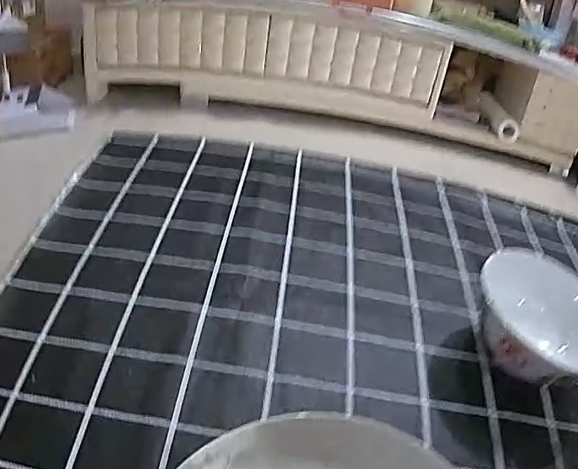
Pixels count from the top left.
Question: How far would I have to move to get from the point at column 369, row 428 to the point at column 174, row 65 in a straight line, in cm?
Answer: 152.4 cm

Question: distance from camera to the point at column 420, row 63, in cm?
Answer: 154.9 cm

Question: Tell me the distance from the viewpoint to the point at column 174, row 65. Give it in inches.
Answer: 61.5 in

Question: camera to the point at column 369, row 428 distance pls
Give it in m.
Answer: 0.238 m

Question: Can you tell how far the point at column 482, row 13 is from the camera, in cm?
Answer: 154.6 cm

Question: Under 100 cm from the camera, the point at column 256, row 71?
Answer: no

